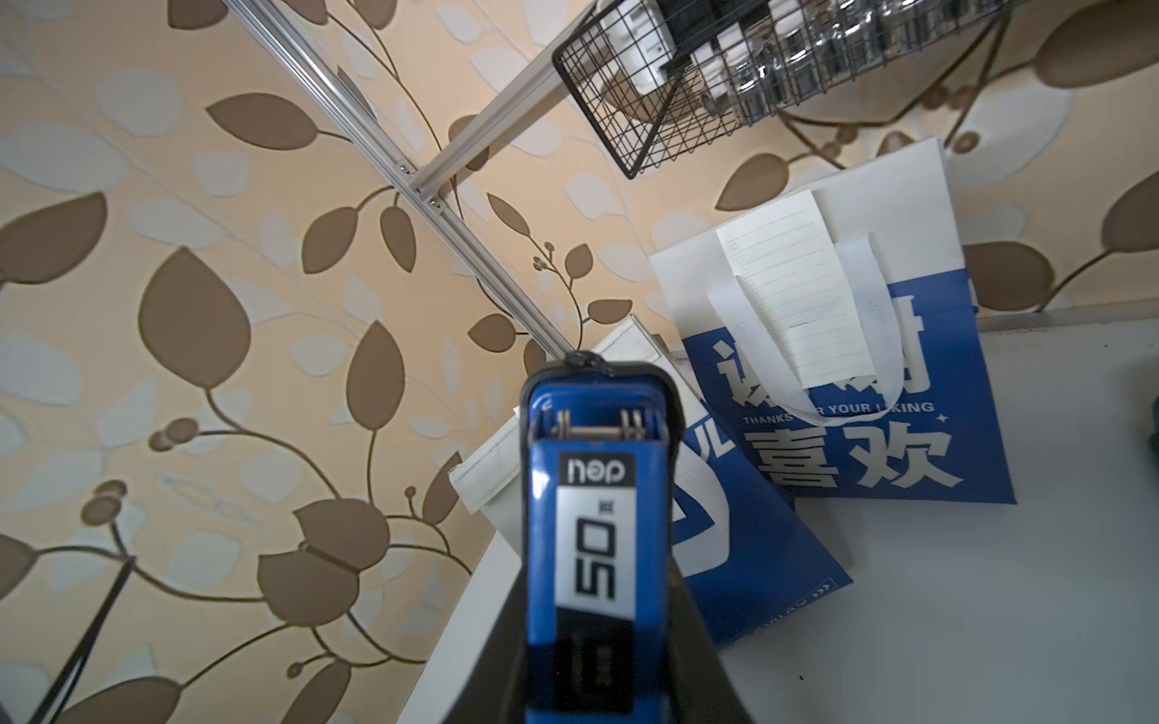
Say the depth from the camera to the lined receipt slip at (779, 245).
12 inches

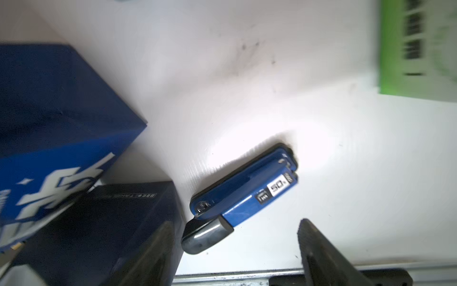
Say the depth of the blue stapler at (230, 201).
7 inches

